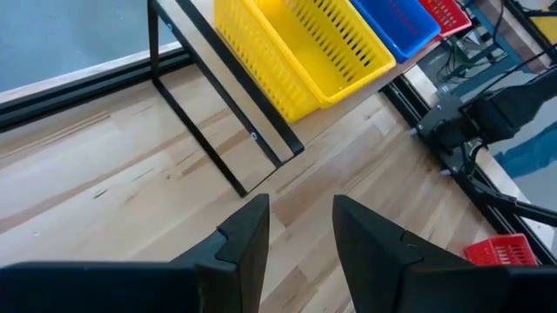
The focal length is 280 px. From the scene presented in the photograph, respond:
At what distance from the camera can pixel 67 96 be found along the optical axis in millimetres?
318

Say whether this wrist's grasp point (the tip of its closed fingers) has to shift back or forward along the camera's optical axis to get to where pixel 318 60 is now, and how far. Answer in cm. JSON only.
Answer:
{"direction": "forward", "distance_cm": 19.7}

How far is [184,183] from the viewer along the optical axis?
353mm

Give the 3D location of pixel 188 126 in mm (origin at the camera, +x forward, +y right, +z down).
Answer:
(383, -125, -44)

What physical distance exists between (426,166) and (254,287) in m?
0.580

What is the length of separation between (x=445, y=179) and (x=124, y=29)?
154.7cm

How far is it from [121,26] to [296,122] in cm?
151.8

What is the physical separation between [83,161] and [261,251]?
317 mm

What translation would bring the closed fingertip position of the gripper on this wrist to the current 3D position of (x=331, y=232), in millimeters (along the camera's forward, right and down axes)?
(306, 64, 89)

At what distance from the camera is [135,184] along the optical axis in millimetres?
328

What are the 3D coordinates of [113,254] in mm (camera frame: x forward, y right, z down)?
(293, -175, 100)

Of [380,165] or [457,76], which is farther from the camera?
[457,76]

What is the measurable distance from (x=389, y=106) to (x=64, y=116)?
555 mm

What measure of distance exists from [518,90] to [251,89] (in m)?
0.491

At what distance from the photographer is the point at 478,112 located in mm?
505

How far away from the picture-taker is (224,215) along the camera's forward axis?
359mm

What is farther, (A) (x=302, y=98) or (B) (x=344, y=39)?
(B) (x=344, y=39)

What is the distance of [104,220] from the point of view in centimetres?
30.1

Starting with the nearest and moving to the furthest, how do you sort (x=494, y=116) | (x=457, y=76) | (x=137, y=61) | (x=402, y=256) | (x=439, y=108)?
1. (x=402, y=256)
2. (x=137, y=61)
3. (x=494, y=116)
4. (x=439, y=108)
5. (x=457, y=76)

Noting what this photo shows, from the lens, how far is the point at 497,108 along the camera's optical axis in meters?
0.484

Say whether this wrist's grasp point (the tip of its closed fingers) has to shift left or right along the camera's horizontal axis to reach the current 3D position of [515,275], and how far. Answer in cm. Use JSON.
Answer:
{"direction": "right", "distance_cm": 2.0}

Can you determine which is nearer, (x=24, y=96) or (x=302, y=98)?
(x=302, y=98)

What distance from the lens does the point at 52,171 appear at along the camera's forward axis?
298mm

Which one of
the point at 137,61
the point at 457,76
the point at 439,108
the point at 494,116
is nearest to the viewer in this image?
the point at 137,61

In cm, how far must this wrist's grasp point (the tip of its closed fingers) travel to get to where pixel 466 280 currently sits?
6.9

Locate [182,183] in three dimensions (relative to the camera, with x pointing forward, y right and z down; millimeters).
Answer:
(351, -123, 31)

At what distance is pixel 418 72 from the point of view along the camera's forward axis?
2.248 ft
